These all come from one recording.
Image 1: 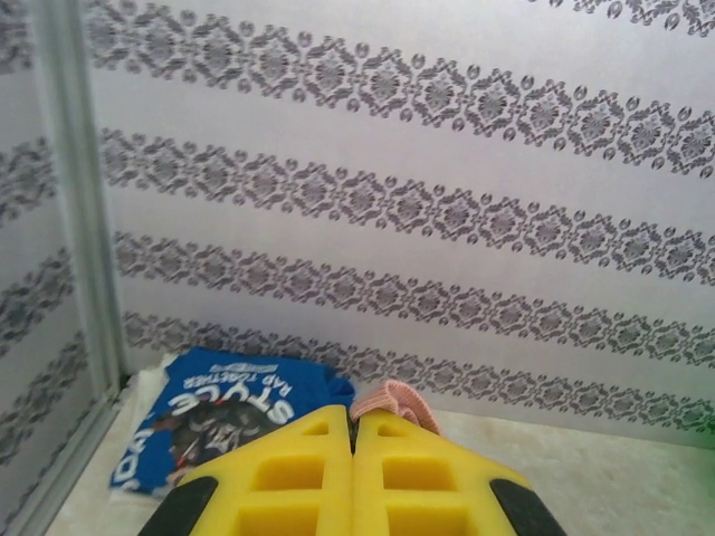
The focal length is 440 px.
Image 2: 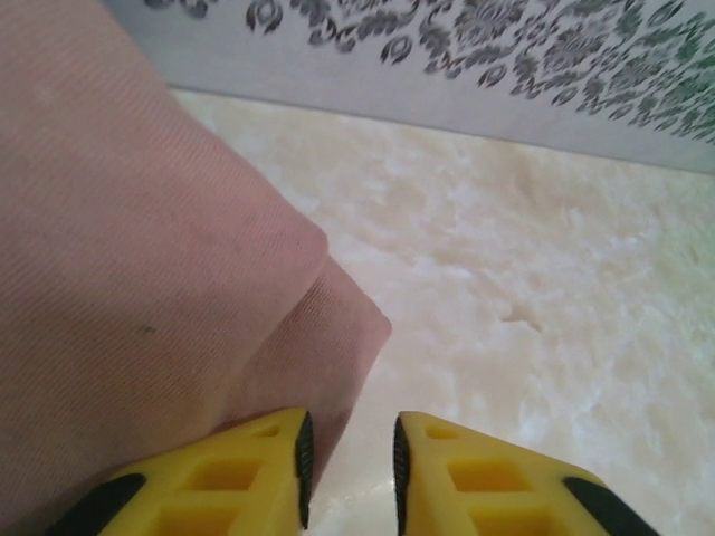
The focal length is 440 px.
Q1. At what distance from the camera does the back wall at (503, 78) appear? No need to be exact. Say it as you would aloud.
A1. twenty-two centimetres

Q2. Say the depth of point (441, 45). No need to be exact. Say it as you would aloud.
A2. nineteen centimetres

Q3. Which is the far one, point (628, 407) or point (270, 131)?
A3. point (628, 407)

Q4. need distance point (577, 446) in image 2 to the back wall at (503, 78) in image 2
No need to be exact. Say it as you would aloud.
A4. nineteen centimetres

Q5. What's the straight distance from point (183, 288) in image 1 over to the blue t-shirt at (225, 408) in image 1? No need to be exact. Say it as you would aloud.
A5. eighteen centimetres

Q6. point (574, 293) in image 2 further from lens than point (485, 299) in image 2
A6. yes

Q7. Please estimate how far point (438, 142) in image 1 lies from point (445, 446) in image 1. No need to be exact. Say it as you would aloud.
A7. forty-seven centimetres

